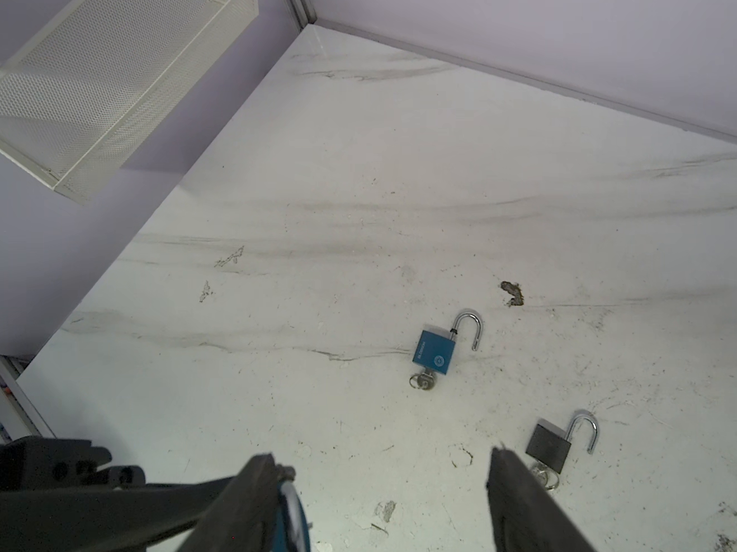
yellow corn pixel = No yellow corn visible
the black lock @ (548, 445) left-right relation to gripper = Right
key (x, y) = (424, 380)
